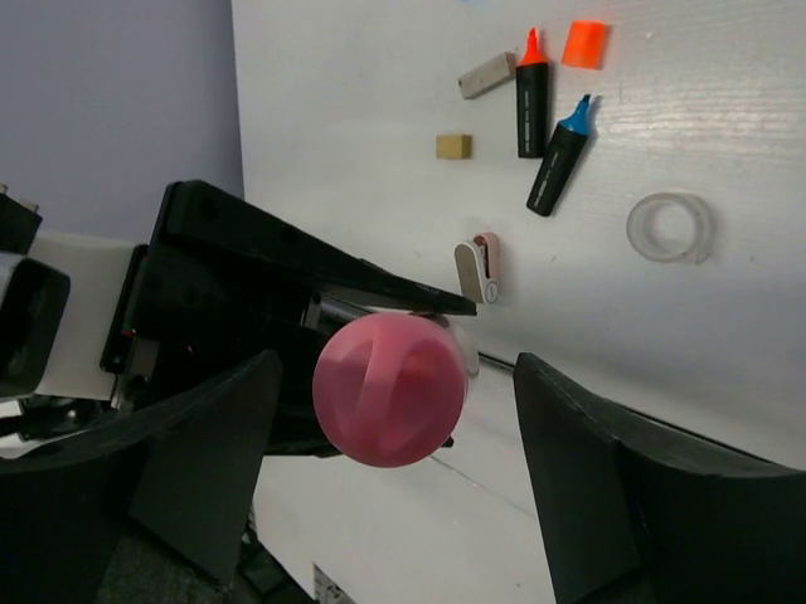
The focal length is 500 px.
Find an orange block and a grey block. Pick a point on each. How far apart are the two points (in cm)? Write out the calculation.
Orange block: pixel (586, 43), depth ≈ 36.1 cm
Grey block: pixel (488, 76), depth ≈ 42.5 cm
Offset in the image plane ≈ 6.3 cm
Depth offset = 42.5 - 36.1 = 6.4 cm
Distance = √(offset in the image plane² + depth offset²) = √(6.3² + 6.4²) = 9.0 cm
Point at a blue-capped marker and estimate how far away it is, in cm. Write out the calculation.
Position in the image: (557, 156)
Edge pixels: (538, 214), (588, 95)
Span in the image = √((588 - 538)² + (214 - 95)²) = 129 px
Physical span ≈ 9.8 cm
Distance from the camera = focal length · physical span / span in the image = 500 · 9.8 / 129 = 38.0 cm
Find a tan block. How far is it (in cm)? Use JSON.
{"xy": [454, 147], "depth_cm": 46.5}
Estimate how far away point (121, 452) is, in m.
0.073
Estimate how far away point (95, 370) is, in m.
0.179
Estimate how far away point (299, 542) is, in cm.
91.4
